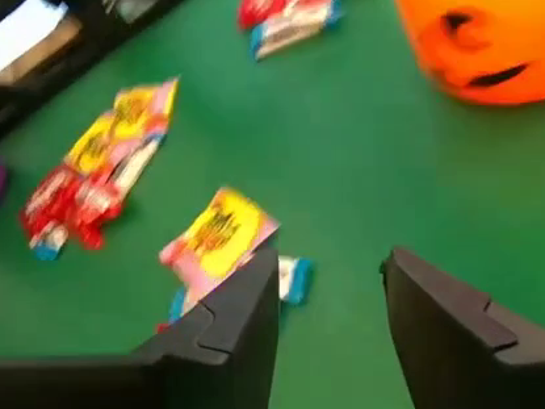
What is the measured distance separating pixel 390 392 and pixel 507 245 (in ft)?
0.39

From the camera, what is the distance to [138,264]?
389mm

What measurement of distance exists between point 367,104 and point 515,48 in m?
0.14

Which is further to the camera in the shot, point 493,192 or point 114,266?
point 114,266

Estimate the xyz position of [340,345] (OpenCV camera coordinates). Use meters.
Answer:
(0.046, 0.094, 0.284)

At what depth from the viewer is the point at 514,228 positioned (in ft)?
0.89

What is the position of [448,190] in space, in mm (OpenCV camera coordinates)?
(128, -10, 302)

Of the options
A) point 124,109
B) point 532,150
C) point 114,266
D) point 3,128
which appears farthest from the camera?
point 3,128

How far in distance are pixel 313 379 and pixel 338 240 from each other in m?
0.10

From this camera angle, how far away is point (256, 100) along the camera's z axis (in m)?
0.43

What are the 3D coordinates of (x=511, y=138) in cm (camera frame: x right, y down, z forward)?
(17.5, -4.8, 30.0)

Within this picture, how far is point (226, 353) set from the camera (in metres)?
0.06

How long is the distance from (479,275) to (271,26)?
32.2 centimetres

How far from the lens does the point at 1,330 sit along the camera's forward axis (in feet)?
1.38

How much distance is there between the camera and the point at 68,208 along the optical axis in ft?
1.46

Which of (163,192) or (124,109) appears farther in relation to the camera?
(124,109)

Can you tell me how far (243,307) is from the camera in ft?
0.23

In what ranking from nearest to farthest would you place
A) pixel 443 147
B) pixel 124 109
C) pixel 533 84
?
pixel 533 84 → pixel 443 147 → pixel 124 109

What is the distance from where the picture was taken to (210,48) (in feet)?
1.65

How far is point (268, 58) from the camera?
450 mm

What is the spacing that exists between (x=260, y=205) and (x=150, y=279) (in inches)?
4.54

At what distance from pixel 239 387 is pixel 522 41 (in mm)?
256

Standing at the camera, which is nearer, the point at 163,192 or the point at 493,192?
the point at 493,192
